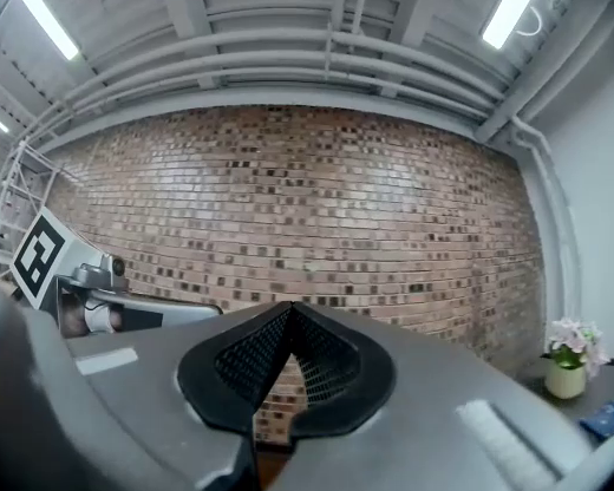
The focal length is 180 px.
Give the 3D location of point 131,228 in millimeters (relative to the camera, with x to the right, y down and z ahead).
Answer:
(-1200, -73, 902)

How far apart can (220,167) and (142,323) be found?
1.17 m

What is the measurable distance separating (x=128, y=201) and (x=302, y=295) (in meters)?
1.41

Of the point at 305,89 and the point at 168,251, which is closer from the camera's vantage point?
the point at 168,251

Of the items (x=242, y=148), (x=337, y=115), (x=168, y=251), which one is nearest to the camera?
(x=168, y=251)

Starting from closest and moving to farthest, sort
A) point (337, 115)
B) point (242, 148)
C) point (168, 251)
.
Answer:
1. point (168, 251)
2. point (242, 148)
3. point (337, 115)

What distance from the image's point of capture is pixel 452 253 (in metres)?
1.02

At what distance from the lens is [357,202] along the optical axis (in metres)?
1.03

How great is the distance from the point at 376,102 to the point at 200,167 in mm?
1538

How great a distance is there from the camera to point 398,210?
1.04m

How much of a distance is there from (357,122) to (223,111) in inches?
42.86

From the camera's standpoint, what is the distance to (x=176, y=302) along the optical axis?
0.374ft

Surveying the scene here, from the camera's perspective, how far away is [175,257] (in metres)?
0.90

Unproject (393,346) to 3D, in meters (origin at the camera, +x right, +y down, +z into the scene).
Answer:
(0.034, 0.040, 0.064)

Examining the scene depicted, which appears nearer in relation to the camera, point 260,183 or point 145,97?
point 260,183

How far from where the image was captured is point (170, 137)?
103.3cm

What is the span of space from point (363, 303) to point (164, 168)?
158.3 centimetres

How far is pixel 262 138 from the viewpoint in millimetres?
1070

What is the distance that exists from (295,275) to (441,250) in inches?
36.45

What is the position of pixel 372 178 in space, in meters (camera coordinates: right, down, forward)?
(0.430, -0.421, 1.067)

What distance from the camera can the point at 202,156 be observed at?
3.345 ft

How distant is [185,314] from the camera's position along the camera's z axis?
0.371 feet

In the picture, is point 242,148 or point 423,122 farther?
point 423,122
